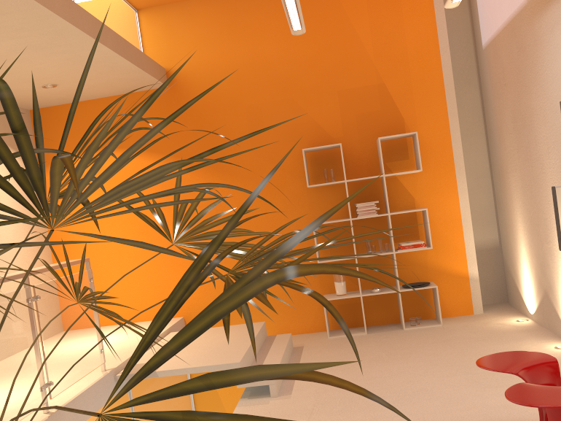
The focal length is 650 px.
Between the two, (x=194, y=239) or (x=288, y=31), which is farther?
(x=288, y=31)

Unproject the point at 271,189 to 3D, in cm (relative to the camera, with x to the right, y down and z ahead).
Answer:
(-10, -23, 719)

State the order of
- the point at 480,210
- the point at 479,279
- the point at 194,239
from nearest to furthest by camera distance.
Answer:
1. the point at 194,239
2. the point at 479,279
3. the point at 480,210

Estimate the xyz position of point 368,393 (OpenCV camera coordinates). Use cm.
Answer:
(14, 29, 101)

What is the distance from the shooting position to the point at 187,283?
3.81 feet

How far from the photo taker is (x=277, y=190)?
23.6ft

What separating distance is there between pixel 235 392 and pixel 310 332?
110 centimetres

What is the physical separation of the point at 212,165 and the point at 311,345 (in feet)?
7.45

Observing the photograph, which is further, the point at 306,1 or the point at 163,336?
the point at 306,1

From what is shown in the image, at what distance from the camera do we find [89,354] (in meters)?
4.70

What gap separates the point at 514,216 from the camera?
21.5ft

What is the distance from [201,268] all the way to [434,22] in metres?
6.45

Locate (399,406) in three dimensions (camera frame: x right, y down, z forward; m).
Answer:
(0.80, 1.31, 4.33)

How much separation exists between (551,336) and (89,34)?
459 centimetres

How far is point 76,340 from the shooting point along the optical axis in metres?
4.52

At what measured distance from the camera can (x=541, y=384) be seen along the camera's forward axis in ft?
10.8

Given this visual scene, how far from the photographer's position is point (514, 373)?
10.8ft

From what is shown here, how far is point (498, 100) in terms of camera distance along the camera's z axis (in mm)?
6603

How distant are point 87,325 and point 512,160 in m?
4.25

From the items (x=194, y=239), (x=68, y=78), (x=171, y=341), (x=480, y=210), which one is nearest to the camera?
(x=171, y=341)

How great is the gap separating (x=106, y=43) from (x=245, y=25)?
2.18 metres

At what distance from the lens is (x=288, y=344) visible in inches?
243
